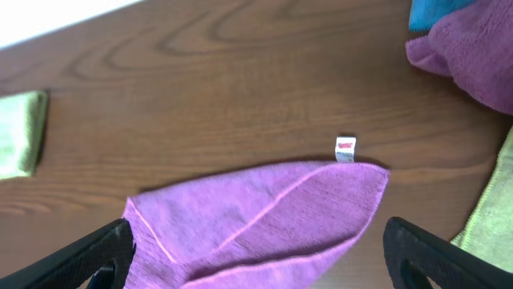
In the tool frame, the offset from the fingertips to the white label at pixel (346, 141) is 4.1 in right, 2.0 in down and 7.9 in forward.
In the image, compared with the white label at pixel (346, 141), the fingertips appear lower.
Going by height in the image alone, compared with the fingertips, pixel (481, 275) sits lower.
